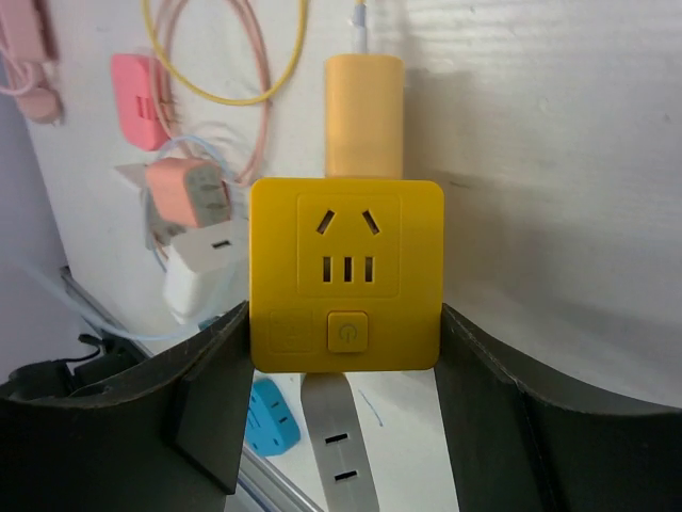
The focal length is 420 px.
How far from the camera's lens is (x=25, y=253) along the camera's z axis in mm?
678

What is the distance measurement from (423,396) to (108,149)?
0.38 metres

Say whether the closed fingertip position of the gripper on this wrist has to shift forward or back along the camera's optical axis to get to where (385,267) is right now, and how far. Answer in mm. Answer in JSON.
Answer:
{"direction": "back", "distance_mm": 23}

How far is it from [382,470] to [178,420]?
8.34 inches

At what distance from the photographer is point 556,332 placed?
0.15 meters

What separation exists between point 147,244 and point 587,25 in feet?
1.05

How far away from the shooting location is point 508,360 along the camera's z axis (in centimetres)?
9.2

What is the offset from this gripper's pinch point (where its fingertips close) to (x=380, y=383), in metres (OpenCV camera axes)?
(0.019, 0.049, 0.082)

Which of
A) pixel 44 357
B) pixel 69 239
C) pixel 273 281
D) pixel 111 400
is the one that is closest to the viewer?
pixel 111 400

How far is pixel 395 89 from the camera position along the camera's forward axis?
0.443 feet

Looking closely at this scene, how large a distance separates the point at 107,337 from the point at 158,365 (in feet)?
2.00

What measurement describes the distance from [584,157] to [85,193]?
545mm

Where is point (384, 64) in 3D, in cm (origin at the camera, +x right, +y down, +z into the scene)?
(1.1, -6.3, 13.3)

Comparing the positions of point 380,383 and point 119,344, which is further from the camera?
point 119,344

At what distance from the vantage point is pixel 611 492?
0.175ft

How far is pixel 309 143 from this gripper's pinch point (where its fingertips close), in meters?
0.10

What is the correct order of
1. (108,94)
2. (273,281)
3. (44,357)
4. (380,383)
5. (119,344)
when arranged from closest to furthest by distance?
(273,281)
(380,383)
(108,94)
(119,344)
(44,357)

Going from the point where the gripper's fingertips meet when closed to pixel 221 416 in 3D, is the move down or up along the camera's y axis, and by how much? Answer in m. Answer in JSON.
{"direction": "down", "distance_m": 0.020}

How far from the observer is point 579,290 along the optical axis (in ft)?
0.47

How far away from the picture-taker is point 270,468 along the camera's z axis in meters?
0.37

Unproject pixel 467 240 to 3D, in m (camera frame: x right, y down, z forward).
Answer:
(0.047, -0.009, 0.167)

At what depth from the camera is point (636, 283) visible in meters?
0.13

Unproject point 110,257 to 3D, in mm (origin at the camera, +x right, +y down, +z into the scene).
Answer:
(-296, -6, 514)

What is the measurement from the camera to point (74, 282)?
0.70 metres

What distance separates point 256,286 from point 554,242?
10.1cm

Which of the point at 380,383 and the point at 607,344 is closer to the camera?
the point at 607,344

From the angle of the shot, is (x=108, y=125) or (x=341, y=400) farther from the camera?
(x=108, y=125)
